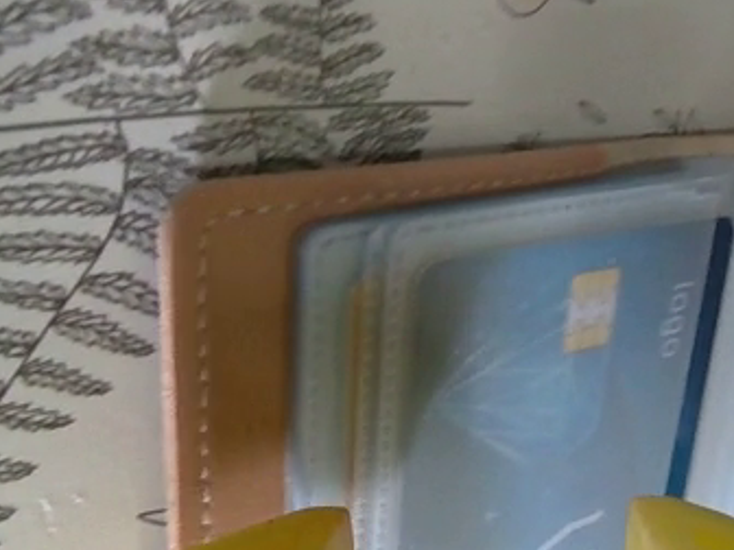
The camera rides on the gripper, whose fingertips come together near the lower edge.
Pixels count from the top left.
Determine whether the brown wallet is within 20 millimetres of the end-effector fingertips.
no
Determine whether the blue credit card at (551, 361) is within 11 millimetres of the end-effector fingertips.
no
